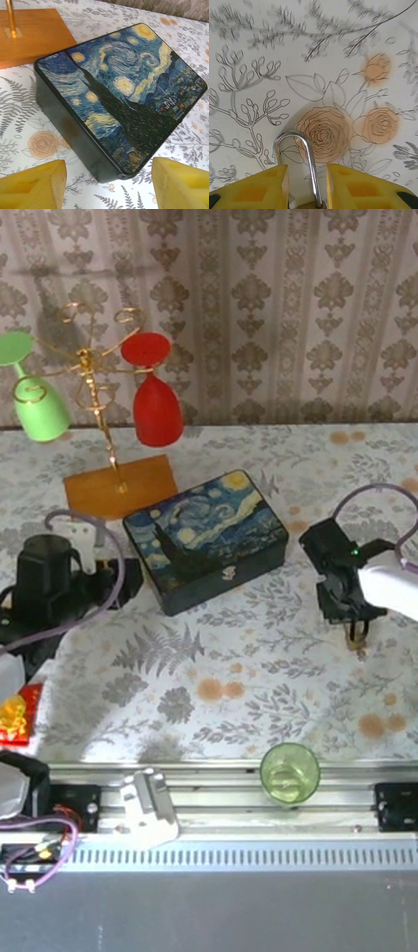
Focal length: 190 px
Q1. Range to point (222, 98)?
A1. The distance from the camera to point (222, 98) is 10.3 cm.

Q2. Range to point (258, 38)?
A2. The distance from the camera to point (258, 38) is 10.3 cm.

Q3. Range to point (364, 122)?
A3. The distance from the camera to point (364, 122) is 12.7 cm.

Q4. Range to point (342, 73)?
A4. The distance from the camera to point (342, 73) is 11.9 cm.

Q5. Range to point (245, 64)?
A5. The distance from the camera to point (245, 64) is 10.3 cm.

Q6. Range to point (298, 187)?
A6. The distance from the camera to point (298, 187) is 12.2 cm.

